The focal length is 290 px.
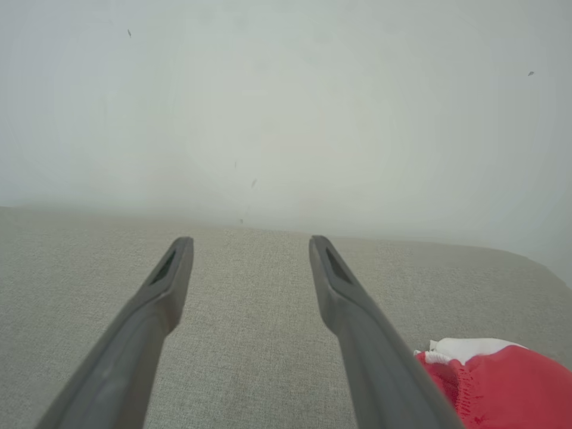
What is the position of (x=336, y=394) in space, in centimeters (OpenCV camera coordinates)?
(4.0, 14.3, 23.3)

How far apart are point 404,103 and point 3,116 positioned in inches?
28.04

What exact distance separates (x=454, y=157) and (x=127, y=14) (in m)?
0.526

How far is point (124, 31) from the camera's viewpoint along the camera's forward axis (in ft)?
1.304

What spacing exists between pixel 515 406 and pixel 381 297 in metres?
0.133

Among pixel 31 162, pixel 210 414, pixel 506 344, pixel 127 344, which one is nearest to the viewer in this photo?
pixel 127 344

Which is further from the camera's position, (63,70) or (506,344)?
(63,70)

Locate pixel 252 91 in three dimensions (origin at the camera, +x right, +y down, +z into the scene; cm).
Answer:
(-5.1, -18.5, 43.1)

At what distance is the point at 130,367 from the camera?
2.32 inches

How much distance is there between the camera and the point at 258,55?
15.84 inches

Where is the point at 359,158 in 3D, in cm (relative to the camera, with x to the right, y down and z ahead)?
(11.6, -8.9, 47.6)

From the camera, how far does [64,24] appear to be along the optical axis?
1.301ft

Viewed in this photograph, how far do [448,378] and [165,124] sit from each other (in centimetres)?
49.1

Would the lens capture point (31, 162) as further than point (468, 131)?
Yes

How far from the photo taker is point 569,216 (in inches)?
19.50

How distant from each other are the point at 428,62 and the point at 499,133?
15.1cm

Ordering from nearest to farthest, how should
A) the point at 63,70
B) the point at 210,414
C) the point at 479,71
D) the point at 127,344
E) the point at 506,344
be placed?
1. the point at 127,344
2. the point at 210,414
3. the point at 506,344
4. the point at 479,71
5. the point at 63,70

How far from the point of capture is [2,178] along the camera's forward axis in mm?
574

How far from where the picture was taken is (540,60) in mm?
376

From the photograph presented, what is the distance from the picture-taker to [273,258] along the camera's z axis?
1.175 ft

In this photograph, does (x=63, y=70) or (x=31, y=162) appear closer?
(x=63, y=70)

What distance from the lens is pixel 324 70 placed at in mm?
407

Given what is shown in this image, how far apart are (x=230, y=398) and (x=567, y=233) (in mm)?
607
